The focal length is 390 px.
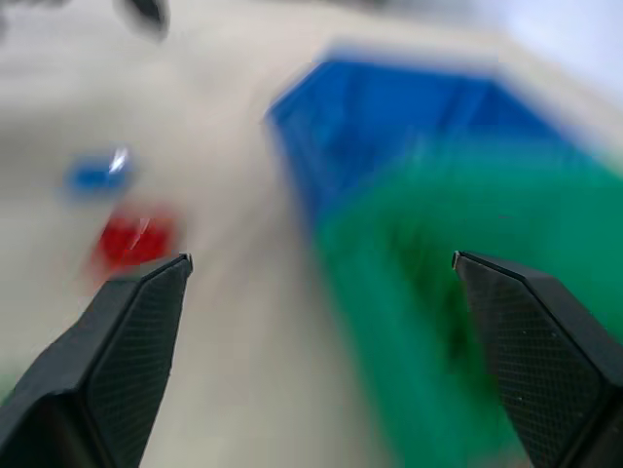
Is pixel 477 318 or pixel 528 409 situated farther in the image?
pixel 477 318

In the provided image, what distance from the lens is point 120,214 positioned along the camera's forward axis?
0.22 m

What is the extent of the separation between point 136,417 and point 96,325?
0.062ft

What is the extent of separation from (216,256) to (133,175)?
0.09 m

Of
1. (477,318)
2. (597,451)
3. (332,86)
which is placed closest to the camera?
(597,451)

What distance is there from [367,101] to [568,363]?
0.25 metres

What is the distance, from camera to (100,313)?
0.07m

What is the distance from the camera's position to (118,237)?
0.610 feet

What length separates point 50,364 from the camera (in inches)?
2.22

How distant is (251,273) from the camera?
20.8 centimetres

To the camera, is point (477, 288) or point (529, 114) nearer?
point (477, 288)

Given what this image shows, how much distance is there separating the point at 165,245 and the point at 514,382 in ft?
0.54

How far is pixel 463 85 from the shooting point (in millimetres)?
301

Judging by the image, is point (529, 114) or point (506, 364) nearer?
point (506, 364)

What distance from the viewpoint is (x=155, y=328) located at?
0.252ft

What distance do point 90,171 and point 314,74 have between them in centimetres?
15.6

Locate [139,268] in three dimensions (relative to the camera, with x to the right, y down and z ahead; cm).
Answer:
(-3.6, 0.8, 8.2)

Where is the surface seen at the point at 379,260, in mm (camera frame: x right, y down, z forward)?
(31, 12, 164)

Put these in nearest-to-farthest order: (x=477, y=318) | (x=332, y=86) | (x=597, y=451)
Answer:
(x=597, y=451)
(x=477, y=318)
(x=332, y=86)

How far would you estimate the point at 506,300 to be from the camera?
79 millimetres

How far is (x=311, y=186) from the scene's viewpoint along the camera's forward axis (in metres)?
0.22

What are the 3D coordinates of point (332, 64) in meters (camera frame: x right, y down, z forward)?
(0.017, -0.113, 0.259)

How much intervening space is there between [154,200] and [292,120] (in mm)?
104
